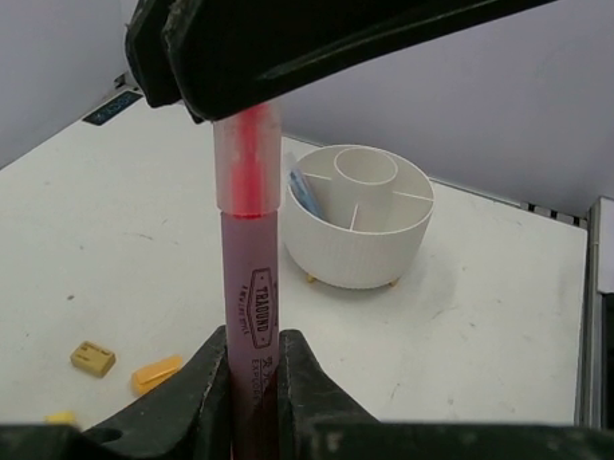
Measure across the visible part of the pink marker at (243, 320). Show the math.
Actual span ≈ 1.1 cm
Edge pixels: (225, 322), (277, 319)
Apparent span = √((277 - 225)² + (322 - 319)²) = 52 px
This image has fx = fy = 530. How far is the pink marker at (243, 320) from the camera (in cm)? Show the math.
Depth = focal length · actual span / apparent span = 530 · 1.1 / 52 = 11.2 cm
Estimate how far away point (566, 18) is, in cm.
58.8
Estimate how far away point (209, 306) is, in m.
0.531
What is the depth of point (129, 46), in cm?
8.7
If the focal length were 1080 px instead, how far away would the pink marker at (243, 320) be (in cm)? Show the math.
Depth = focal length · actual span / apparent span = 1080 · 1.1 / 52 = 22.8 cm
